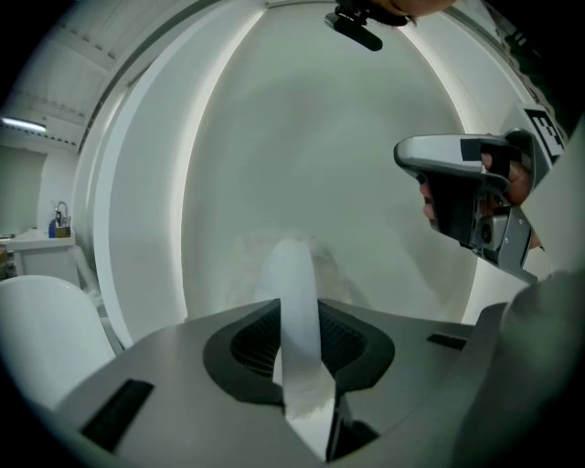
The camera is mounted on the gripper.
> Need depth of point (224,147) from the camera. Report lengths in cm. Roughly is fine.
around 26 centimeters
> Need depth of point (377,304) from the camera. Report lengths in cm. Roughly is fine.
around 23 centimeters
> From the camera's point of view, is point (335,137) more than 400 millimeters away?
no
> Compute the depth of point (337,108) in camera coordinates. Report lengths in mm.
around 219 millimeters
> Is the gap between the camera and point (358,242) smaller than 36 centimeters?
yes
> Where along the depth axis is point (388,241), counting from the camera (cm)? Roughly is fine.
around 22 centimeters
